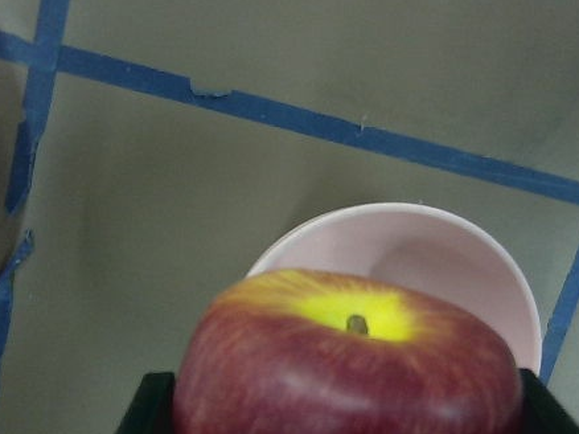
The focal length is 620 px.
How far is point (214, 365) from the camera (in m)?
0.120
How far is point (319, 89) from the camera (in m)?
0.246
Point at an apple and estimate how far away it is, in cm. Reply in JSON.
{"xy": [347, 413], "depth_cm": 10.4}
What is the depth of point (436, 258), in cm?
25.8
